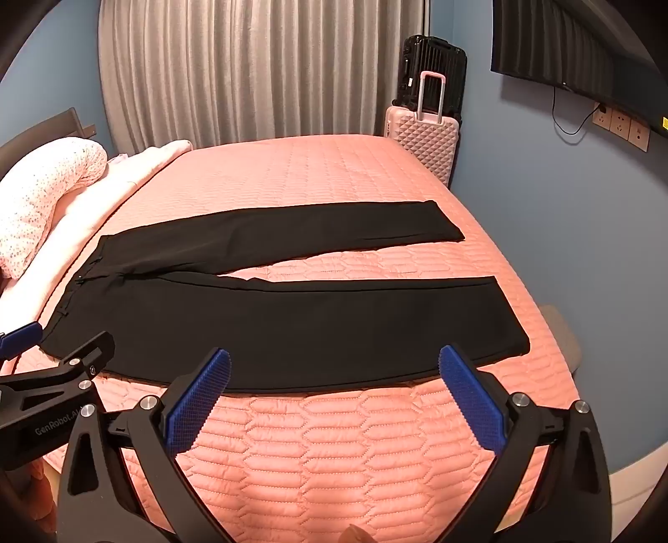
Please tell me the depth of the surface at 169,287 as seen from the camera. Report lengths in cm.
39.0
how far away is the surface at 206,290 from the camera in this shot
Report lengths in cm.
38.9
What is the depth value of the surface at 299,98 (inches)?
52.5
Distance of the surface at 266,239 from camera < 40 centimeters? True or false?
false
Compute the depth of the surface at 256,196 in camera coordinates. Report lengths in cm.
63.3
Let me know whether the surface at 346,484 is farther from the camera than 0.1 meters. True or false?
true
